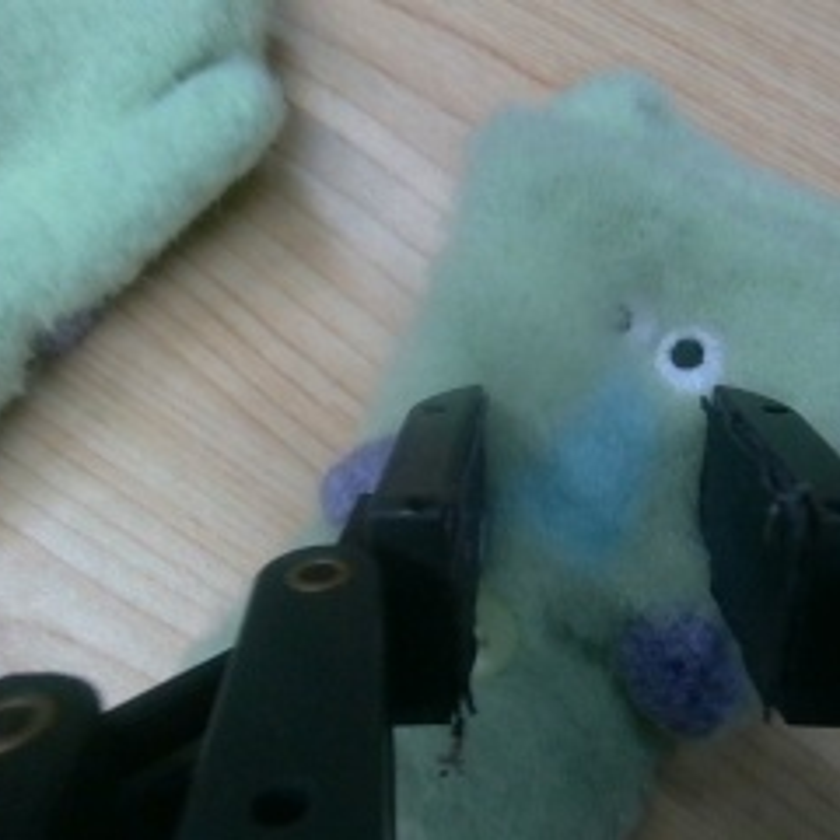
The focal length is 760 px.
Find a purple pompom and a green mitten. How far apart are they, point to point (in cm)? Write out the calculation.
Purple pompom: pixel (677, 659), depth ≈ 8.2 cm
Green mitten: pixel (19, 131), depth ≈ 11.4 cm
Offset in the image plane ≈ 11.6 cm
Depth offset = 11.4 − 8.2 = 3.2 cm
Straight-line distance = √(offset in the image plane² + depth offset²) = √(11.6² + 3.2²) = 12.0 cm
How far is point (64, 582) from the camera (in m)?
0.115
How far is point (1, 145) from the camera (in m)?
0.114
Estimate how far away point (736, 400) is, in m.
0.086
